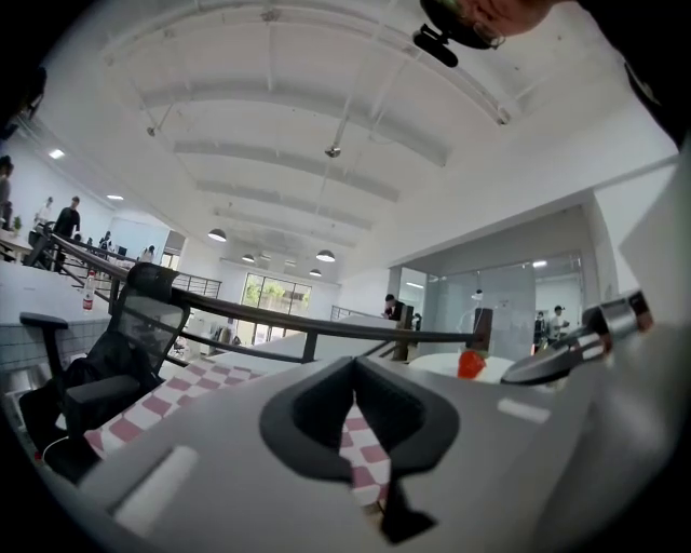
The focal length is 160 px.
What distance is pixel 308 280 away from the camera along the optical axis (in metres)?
5.828

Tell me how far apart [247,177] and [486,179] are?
4633mm

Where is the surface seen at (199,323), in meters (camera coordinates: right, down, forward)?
(-5.266, 1.651, 4.448)

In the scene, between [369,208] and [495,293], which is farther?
[369,208]

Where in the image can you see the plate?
(443, 366)

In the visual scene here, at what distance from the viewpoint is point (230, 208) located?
13.881 ft

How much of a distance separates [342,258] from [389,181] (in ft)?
11.417

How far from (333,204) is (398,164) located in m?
1.977

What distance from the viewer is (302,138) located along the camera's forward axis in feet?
7.629

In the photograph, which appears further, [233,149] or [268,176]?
[268,176]

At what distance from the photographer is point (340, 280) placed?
6027mm

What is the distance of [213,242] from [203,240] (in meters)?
0.451

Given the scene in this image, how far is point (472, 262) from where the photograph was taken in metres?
3.034

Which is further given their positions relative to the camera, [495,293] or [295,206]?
[295,206]

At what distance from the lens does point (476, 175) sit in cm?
155.2

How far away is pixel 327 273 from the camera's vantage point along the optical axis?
598.8 cm

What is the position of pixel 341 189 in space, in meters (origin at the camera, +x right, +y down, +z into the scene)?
(-0.152, -1.997, 3.455)

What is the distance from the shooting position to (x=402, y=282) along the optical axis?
443.7cm
